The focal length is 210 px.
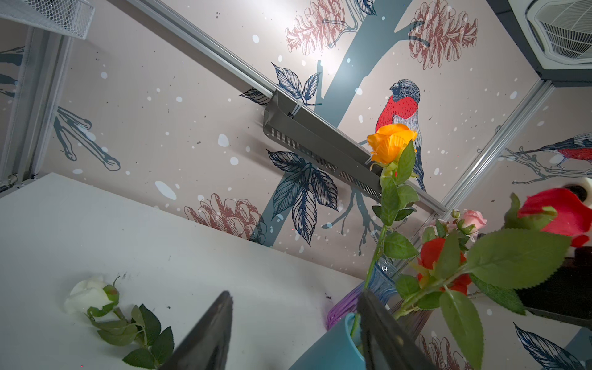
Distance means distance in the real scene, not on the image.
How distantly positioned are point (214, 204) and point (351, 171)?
408mm

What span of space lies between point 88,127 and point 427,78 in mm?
930

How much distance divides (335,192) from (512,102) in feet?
2.32

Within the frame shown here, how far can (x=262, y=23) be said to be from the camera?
1.618 ft

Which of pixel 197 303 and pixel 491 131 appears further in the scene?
pixel 491 131

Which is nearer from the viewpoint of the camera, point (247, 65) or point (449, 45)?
point (247, 65)

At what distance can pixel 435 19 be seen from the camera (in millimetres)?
595

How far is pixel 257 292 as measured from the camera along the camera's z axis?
20.71 inches

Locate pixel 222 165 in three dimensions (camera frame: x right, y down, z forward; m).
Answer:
(-0.207, -0.039, 0.595)

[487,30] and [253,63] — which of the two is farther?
[487,30]

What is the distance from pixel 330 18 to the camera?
20.82 inches

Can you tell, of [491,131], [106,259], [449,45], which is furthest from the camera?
[491,131]

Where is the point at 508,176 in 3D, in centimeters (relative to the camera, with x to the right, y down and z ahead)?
(74.1, -1.3, 71.9)

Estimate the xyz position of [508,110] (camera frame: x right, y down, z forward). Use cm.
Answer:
(78.0, -23.8, 75.7)

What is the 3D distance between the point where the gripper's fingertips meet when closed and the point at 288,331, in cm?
47.3

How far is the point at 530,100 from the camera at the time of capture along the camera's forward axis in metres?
0.73

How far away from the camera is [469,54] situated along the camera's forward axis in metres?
0.65

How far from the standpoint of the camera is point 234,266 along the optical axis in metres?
0.55

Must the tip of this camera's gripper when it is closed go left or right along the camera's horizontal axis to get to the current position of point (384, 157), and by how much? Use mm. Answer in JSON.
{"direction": "right", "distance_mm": 143}

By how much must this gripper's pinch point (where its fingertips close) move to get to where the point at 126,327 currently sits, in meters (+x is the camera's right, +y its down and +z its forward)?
(-0.245, 0.150, 0.209)

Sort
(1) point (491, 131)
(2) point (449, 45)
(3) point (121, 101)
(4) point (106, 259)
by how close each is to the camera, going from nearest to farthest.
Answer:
(4) point (106, 259)
(3) point (121, 101)
(2) point (449, 45)
(1) point (491, 131)

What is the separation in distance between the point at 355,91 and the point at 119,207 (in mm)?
685

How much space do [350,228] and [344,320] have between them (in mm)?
553

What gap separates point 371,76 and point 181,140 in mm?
556

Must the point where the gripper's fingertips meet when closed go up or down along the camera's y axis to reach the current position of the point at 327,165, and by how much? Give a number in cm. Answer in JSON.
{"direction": "up", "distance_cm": 8.3}

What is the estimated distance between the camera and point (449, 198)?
0.84 metres

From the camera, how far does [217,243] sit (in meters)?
0.59
